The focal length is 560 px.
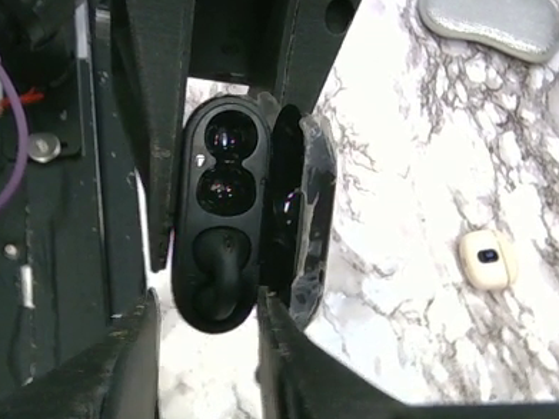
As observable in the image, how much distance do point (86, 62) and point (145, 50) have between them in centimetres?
43.1

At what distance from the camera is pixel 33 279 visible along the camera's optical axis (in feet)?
1.479

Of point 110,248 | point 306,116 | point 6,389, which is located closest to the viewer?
point 306,116

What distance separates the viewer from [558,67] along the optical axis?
630 millimetres

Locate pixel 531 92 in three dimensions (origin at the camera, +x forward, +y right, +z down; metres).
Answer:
(0.612, 0.261, -0.122)

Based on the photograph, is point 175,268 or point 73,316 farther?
point 73,316

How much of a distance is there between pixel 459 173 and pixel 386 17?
192 mm

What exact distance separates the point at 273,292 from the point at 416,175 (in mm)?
419

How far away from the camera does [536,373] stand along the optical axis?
492mm

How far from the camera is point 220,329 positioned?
158 millimetres

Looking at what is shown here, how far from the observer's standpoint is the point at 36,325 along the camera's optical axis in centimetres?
43.7

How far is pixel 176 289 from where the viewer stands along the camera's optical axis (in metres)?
0.157

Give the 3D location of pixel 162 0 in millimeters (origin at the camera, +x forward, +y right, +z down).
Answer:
(140, -30, -52)

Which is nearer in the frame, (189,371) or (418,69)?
(189,371)

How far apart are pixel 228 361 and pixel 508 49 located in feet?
1.425

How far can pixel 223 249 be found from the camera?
0.507 feet

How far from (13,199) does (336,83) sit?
32.9cm

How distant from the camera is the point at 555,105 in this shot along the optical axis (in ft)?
2.000

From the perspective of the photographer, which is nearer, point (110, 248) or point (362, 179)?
point (110, 248)

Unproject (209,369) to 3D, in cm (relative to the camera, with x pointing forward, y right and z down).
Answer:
(44.8, -5.7, 13.0)

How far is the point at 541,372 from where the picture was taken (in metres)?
0.493

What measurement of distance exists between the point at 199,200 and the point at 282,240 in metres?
0.026

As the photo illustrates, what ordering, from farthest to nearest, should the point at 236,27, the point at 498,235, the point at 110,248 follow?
the point at 498,235
the point at 110,248
the point at 236,27
